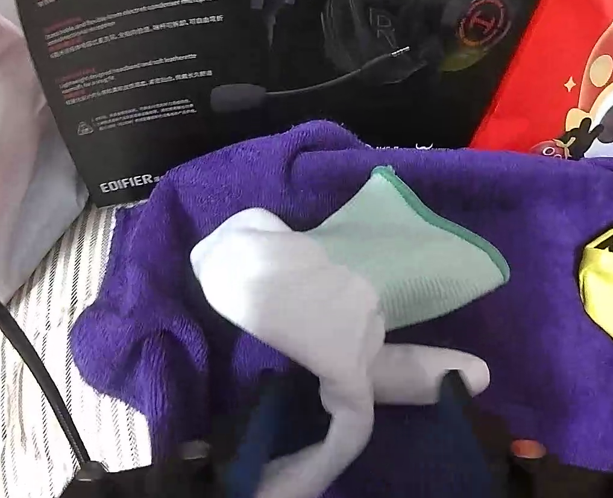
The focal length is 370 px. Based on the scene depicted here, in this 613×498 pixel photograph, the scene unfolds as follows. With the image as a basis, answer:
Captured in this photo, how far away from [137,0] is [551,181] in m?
0.214

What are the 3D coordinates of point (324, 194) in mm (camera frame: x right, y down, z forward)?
(7, -22, 152)

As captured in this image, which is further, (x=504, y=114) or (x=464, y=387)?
(x=504, y=114)

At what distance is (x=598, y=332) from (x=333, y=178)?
6.26 inches

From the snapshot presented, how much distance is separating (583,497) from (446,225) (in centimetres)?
10.4

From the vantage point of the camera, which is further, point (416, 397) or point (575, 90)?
point (575, 90)

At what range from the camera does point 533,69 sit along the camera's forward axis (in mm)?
140

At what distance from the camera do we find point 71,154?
144 millimetres

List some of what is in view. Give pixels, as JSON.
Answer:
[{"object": "striped bedding", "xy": [5, 408]}]

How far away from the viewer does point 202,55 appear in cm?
12.4

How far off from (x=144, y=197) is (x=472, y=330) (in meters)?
0.172

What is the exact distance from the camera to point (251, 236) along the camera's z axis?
116 mm

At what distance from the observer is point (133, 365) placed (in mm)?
104

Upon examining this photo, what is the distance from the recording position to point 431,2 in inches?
4.53

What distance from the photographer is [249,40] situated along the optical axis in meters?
0.123

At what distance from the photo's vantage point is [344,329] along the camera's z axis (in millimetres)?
99

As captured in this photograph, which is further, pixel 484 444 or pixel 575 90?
pixel 575 90

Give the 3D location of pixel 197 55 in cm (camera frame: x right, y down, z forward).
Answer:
(-4.3, -7.3, 12.4)
